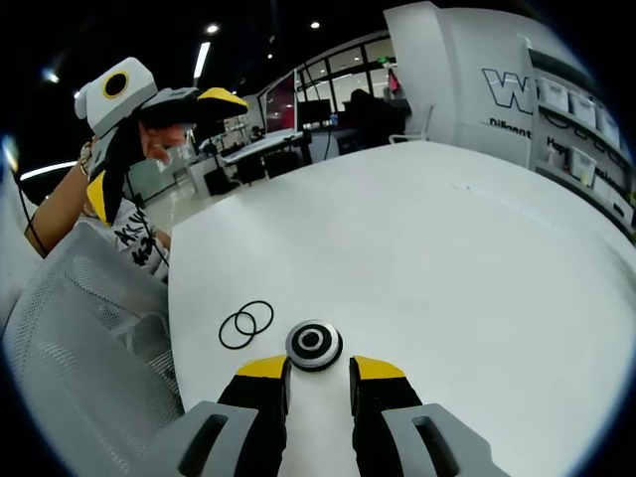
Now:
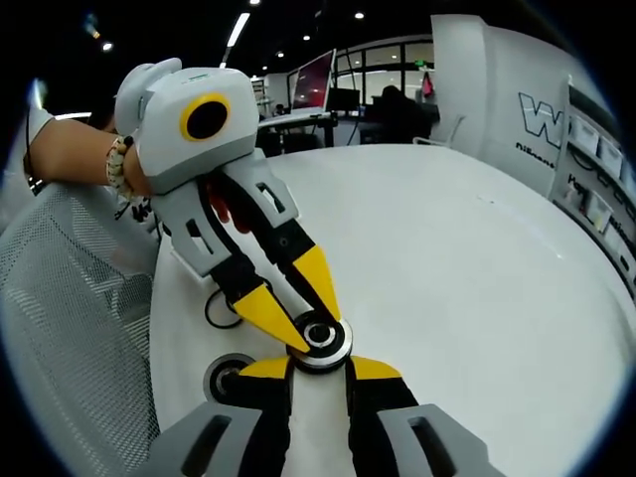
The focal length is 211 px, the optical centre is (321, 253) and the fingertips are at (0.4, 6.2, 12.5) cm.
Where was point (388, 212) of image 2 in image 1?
[366, 219]
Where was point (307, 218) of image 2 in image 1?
[295, 237]
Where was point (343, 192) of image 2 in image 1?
[324, 207]
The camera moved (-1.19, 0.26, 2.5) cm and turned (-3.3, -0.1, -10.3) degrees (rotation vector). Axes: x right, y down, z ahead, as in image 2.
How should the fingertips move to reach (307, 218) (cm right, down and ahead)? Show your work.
In image 1: (295, 237)
Lens distortion: small
Without the rotation = (295, 237) rotated by (3.3, 0.1, 10.3) degrees = (300, 220)
Shift in x = 300 − 307 = -7 px, too small to triangulate
Depth ≈ 26.7 cm
Right of the camera = (x − centre x) × depth ÷ focal length = (307 − 321) × 26.7 ÷ 211 = -1.8 cm
Down from the camera = (y − centre y) × depth ÷ focal length = (218 − 253) × 26.7 ÷ 211 = -4.4 cm
From the fingertips = (right, down, depth) − fingertips = (-1.8, -4.4, 26.7) − (0.4, 6.2, 12.5) = (-2.2, -10.6, 14.2) cm
Between the fingers? no
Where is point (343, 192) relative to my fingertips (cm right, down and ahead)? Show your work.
In image 1: (324, 207)
Lens distortion: small
Without the rotation = (324, 207) rotated by (3.3, 0.1, 10.3) degrees = (334, 195)
Shift in x = 334 − 343 = -9 px, too small to triangulate
Depth ≈ 32.9 cm
Right of the camera ≈ 3.6 cm
Down from the camera ≈ -9.8 cm
From the fingertips = (right, down, depth) − fingertips = (3.6, -9.8, 32.9) − (0.4, 6.2, 12.5) = (3.2, -16.0, 20.4) cm
Between the fingers? no
